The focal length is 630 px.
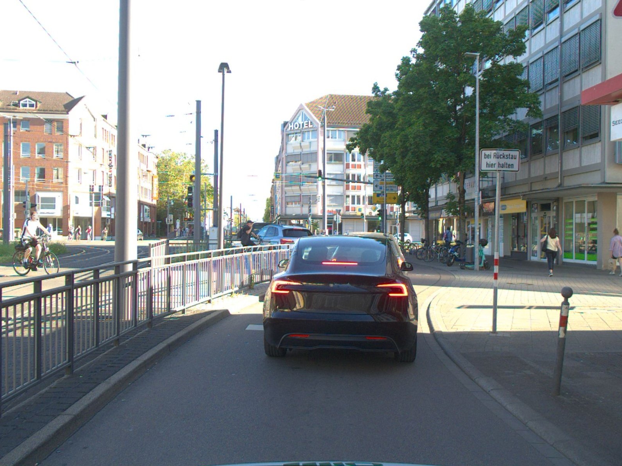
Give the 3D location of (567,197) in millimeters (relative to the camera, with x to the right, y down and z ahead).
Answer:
(11735, -1573, 28945)

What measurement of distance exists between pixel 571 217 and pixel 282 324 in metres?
25.7

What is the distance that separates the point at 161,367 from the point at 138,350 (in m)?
0.42

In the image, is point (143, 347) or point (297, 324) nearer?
point (297, 324)

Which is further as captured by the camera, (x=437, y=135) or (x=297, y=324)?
(x=437, y=135)

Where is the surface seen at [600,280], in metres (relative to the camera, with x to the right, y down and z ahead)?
(9.40, 1.49, 20.62)

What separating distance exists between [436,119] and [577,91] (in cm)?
624

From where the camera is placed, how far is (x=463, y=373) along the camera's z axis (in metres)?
7.00

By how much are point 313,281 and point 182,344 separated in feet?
7.47

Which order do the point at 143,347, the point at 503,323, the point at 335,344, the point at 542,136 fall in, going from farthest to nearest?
the point at 542,136
the point at 503,323
the point at 143,347
the point at 335,344

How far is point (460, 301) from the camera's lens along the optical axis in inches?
548

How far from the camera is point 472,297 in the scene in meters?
14.5

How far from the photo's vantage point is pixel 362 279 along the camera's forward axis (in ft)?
22.5

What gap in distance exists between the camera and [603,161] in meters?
26.0

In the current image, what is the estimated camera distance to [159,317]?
9.03 m

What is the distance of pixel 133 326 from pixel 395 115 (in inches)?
1114

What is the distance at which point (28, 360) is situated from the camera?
4.96 m

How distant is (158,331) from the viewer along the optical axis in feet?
28.0

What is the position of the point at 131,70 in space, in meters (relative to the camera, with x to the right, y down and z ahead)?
(-2.77, -2.40, 9.65)

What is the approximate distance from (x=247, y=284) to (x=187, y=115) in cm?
1372

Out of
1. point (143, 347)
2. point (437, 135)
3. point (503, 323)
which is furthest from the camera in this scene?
point (437, 135)

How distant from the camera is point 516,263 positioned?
1190 inches

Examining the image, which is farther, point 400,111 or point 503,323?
point 400,111
